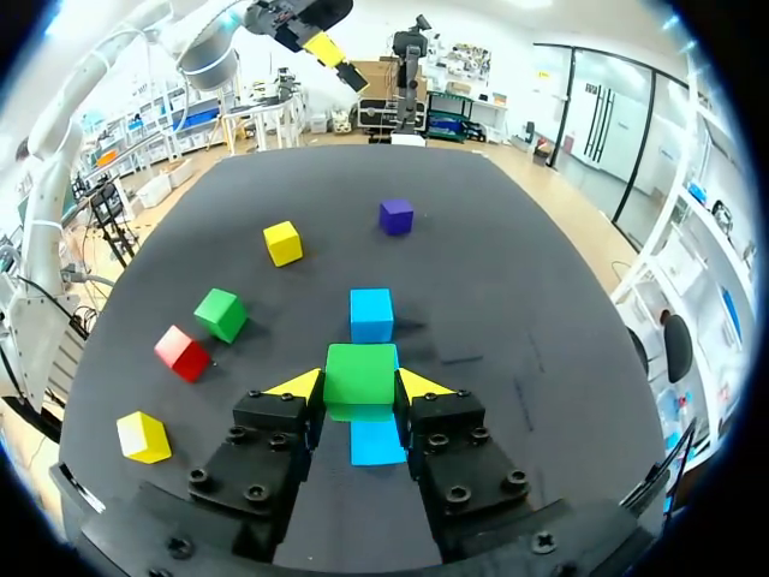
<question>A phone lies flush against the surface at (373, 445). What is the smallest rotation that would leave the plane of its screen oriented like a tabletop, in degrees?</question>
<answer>Roughly 2°.</answer>
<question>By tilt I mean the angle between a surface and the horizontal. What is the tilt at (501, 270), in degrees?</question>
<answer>Roughly 0°.</answer>
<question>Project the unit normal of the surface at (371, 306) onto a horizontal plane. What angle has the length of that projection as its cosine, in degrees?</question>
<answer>Roughly 88°.</answer>
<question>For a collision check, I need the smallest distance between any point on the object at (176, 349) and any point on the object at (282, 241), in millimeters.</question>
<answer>Roughly 114 millimetres.</answer>
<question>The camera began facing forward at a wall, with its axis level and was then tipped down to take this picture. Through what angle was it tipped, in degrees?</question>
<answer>Roughly 48°.</answer>
